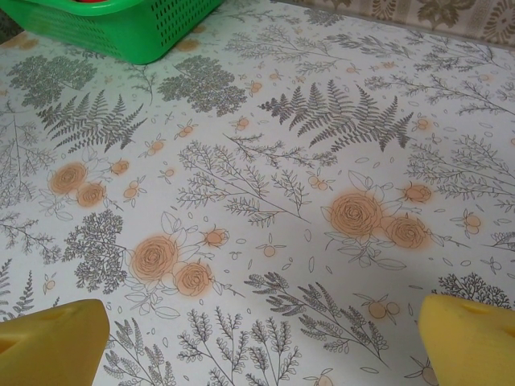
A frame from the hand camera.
Given the gripper's current pointing direction, how far ahead of the fingertips is the basket at (134, 31)?
A) 27.2in
B) 13.7in
C) 3.5in
D) 6.9in
-> B
In the picture from the camera on the wrist, what's the up/down difference between the basket at (134, 31) and the gripper's direction line?
A) up by 3.5in
B) down by 3.5in
-> A
Please say whether the basket at (134, 31) lies to the right of the robot's hand.
A) Yes
B) No
-> B
